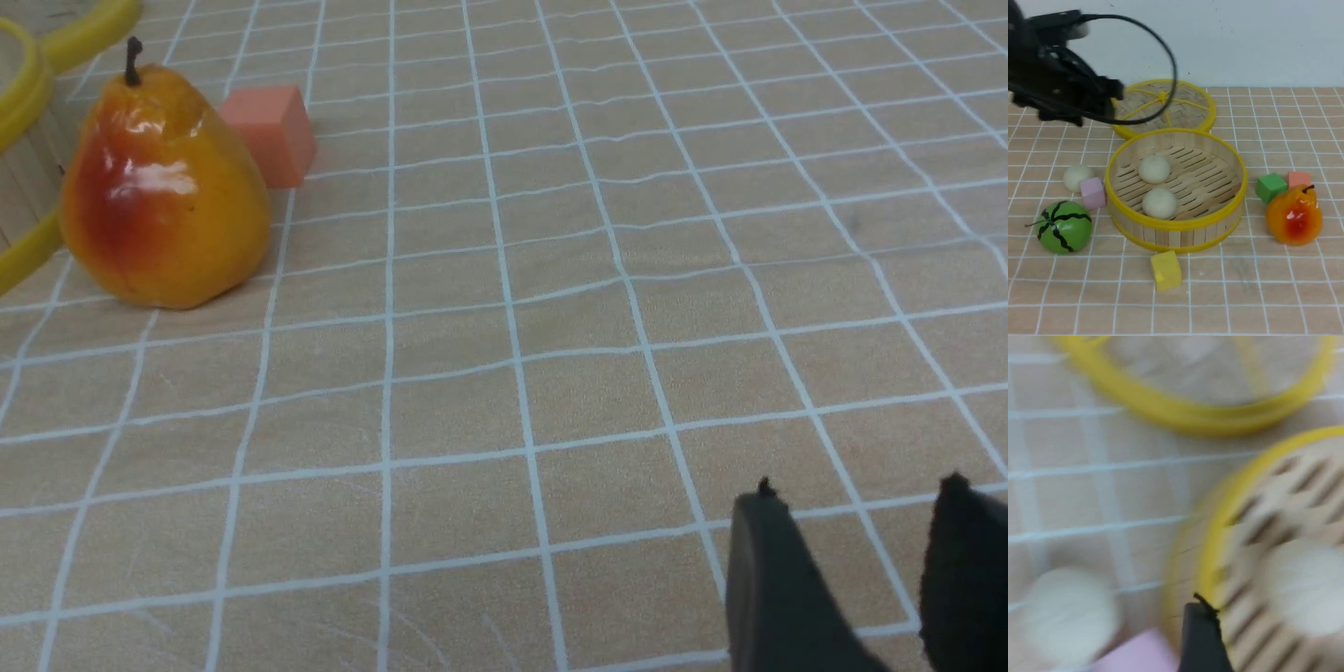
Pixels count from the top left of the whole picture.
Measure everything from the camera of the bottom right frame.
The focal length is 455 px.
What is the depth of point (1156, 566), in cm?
27.2
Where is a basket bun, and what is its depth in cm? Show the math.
Position in the image: (1310, 586)
Edge pixels: (1287, 623), (1340, 549)
Size in the image = √((1340 - 1287)² + (623 - 549)²) = 91 px
Real size ≈ 4.7 cm
Depth = focal length · real size / size in the image = 455 · 4.7 / 91 = 23.5 cm
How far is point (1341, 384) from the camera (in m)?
0.343
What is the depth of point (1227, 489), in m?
0.240
